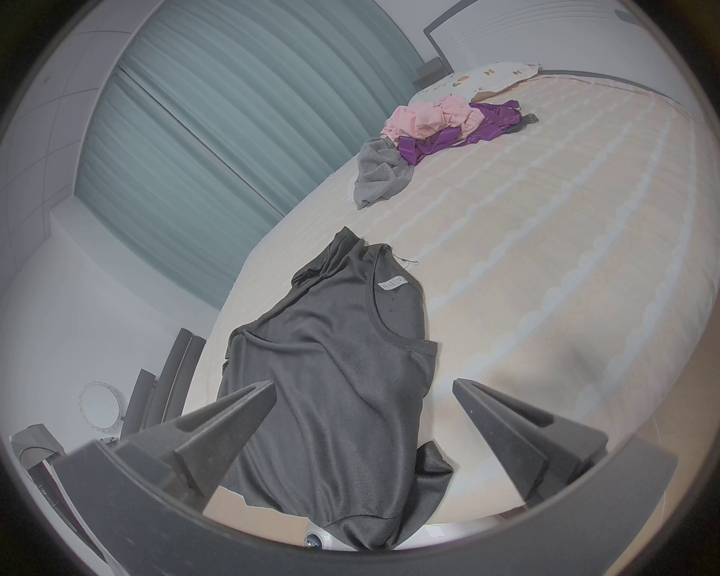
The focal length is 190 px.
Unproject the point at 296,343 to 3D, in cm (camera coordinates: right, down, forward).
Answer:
(-10.1, 8.9, 30.0)

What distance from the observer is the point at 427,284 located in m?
0.219

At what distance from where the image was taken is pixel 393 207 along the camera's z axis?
1.199 ft

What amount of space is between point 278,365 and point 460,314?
28.3 centimetres

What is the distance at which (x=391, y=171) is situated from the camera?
380 mm

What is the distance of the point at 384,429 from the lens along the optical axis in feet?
0.479

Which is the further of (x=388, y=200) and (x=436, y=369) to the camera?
(x=388, y=200)

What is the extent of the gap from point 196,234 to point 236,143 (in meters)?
0.981

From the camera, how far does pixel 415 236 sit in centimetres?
27.9

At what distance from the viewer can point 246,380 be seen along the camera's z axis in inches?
13.26

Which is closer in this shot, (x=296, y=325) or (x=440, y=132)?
(x=296, y=325)

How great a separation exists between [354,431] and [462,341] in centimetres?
13.2

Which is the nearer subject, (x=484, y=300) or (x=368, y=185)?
(x=484, y=300)

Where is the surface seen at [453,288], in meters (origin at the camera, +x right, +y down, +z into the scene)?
(0.100, 0.001, 0.195)

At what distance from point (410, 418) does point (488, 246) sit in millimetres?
190

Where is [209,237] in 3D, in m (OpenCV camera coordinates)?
(-1.492, -0.500, 1.601)

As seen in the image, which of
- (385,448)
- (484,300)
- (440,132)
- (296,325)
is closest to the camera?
(385,448)

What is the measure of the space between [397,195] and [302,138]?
1.341m

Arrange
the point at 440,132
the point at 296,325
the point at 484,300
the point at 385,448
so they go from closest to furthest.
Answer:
the point at 385,448 → the point at 484,300 → the point at 296,325 → the point at 440,132

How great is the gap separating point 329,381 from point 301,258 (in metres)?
0.392

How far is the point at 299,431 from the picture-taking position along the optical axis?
0.197m

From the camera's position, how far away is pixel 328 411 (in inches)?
7.52

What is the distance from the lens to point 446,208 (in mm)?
269
